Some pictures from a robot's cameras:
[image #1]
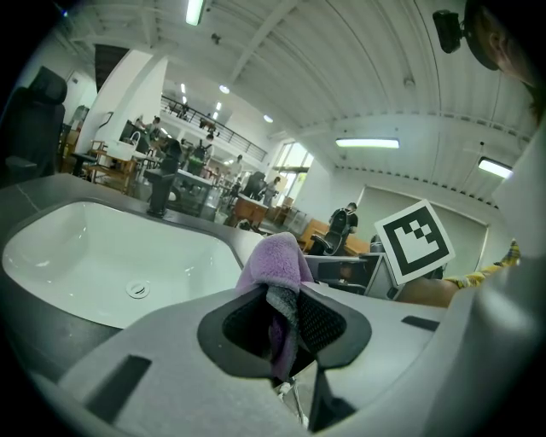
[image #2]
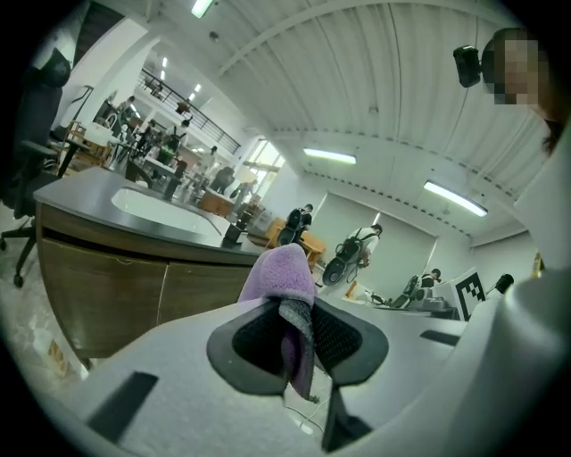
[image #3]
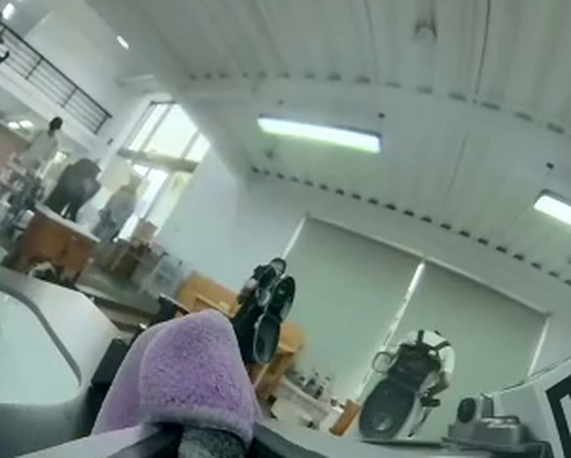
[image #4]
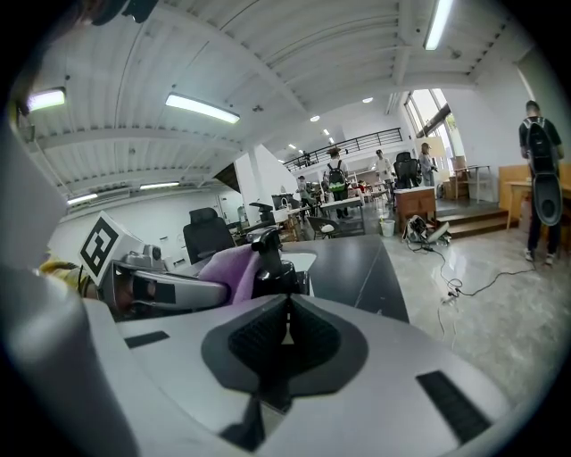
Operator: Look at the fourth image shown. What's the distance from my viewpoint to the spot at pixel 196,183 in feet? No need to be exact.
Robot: 15 feet
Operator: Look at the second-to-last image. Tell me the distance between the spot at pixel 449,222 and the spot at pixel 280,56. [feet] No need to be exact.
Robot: 9 feet
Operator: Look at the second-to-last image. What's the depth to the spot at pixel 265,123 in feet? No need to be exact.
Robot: 9 feet
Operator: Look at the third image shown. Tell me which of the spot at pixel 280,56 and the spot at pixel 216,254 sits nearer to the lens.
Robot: the spot at pixel 280,56
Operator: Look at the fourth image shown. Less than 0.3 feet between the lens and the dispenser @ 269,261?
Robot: no
